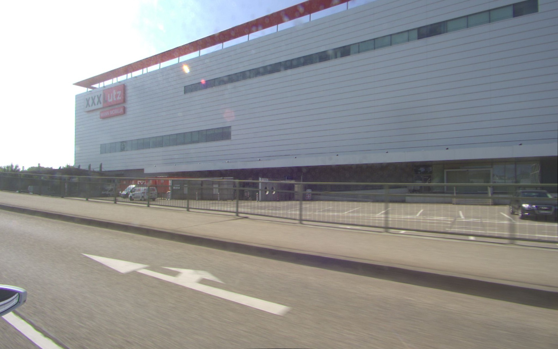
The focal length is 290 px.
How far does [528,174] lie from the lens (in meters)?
32.4

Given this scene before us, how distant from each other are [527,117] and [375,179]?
17.9m

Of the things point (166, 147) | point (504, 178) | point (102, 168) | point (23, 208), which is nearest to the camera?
point (23, 208)

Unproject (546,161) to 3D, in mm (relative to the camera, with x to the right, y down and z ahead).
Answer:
(29710, -1920, 31680)

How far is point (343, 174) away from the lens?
43.2 m

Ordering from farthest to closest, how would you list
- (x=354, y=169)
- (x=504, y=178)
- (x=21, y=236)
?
(x=354, y=169)
(x=504, y=178)
(x=21, y=236)

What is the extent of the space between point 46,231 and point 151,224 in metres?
3.02

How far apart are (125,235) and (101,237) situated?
0.55 meters

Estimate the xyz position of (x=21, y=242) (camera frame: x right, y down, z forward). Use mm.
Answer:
(-6096, 1414, 6736)

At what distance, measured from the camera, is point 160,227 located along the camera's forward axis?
7.77 metres

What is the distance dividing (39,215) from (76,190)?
4.95 m

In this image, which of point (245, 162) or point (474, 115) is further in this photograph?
point (245, 162)

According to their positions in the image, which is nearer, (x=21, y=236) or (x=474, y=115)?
(x=21, y=236)

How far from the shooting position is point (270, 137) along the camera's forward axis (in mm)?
49055

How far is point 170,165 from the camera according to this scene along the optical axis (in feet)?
202

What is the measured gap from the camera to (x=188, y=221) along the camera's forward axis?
8.74 m

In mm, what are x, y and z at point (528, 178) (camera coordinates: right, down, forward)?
(28225, -193, 32376)

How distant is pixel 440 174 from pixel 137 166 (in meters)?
62.4

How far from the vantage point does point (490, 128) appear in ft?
111

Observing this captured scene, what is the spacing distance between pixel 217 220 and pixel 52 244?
13.3ft

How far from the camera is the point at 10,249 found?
20.1 ft

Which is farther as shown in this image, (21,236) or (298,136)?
(298,136)

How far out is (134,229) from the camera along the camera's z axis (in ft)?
26.2
